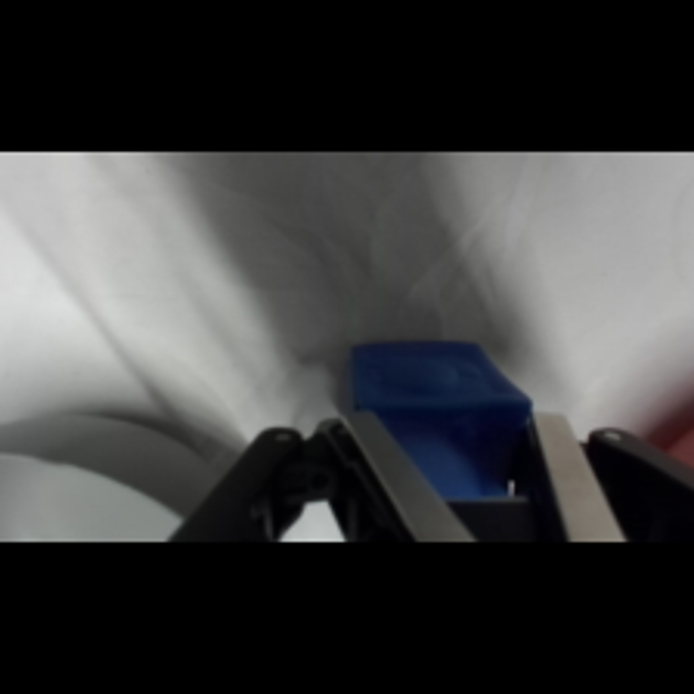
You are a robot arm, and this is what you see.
- Find the depth of the spot at pixel (51,320). Use m.
= 0.168
- Which is closer to where the photo was taken from, the spot at pixel (209,447) or the blue cube seen at (438,407)?
= blue cube seen at (438,407)
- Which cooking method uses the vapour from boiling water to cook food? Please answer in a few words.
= Steaming
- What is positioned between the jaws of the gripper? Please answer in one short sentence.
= A blue block is between the jaws of the gripper.
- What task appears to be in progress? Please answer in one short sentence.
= A gripper appears to be grasping or releasing a blue block.
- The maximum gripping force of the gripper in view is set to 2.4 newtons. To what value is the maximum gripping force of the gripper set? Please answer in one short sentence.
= The maximum gripping force is set to 2.4 newtons.
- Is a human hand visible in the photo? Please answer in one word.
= No
- Which object lies further away from the lens, the spot at pixel (109,472) or the spot at pixel (75,364)?
= spot at pixel (75,364)
- What's the depth to the spot at pixel (590,258)? Use m.
= 0.160
